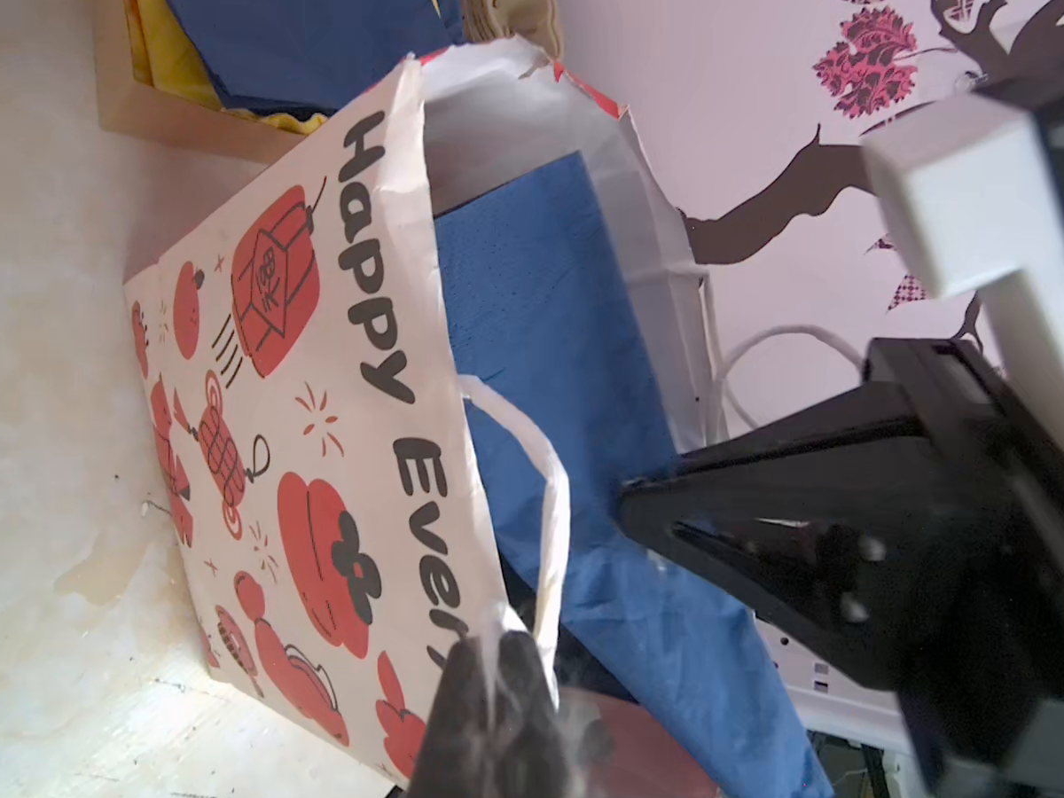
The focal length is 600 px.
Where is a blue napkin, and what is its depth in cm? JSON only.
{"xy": [537, 300], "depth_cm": 17.7}
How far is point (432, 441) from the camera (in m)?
0.14
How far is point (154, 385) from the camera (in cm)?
28.6
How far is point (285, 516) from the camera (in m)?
0.20
